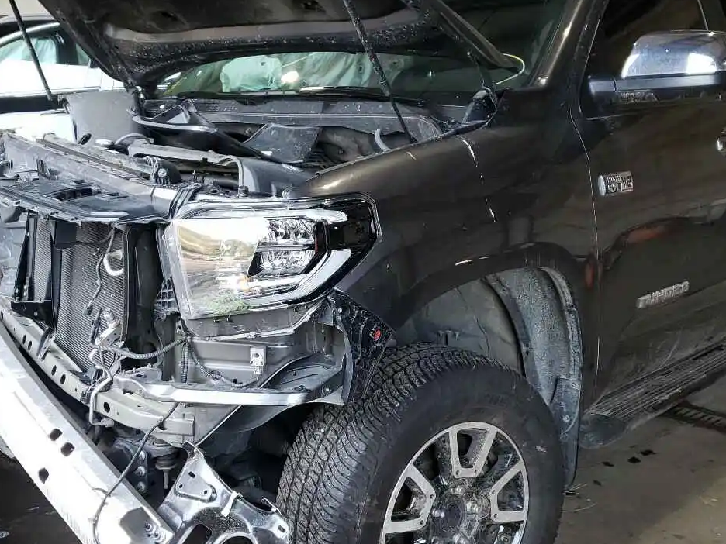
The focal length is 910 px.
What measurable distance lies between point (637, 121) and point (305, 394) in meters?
1.36

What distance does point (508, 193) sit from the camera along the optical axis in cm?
217

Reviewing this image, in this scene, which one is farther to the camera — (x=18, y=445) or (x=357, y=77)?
(x=357, y=77)

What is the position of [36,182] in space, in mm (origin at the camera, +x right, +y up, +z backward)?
(-850, 232, -2381)

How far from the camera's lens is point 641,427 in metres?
3.85

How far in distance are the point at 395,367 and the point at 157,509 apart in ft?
1.93

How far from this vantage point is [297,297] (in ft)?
5.82

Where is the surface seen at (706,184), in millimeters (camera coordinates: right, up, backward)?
(1049, 266, -2803)

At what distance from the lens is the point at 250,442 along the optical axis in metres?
2.21

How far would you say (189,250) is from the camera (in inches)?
71.4

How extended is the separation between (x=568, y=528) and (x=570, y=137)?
4.36 ft

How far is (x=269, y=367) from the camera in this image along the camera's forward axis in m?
1.82

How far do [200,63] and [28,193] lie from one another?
1.01 metres

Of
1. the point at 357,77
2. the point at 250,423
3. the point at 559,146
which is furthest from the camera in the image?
the point at 357,77

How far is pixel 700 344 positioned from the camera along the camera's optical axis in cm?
306

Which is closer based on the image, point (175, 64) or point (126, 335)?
point (126, 335)

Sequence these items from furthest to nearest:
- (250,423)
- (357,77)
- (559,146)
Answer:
1. (357,77)
2. (559,146)
3. (250,423)

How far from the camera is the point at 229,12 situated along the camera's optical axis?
8.81ft

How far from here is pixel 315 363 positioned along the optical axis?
6.03 ft

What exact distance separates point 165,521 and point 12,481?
62.6 inches

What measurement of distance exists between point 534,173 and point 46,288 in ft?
4.49

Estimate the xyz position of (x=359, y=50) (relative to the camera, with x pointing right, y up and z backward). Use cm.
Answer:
(-1, 64, -264)
